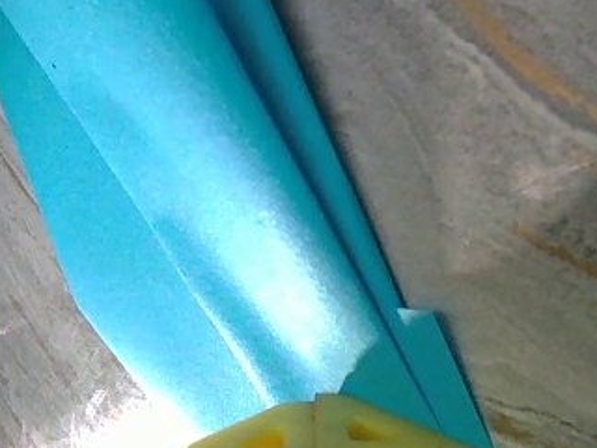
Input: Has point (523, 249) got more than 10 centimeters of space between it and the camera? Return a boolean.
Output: false
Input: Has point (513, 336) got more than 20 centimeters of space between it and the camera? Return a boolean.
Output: false
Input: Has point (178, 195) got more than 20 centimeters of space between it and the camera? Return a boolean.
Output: false
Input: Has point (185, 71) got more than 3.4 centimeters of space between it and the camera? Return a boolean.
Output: true
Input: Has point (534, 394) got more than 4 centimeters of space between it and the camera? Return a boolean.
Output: true
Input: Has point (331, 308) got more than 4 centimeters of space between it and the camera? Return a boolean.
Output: true
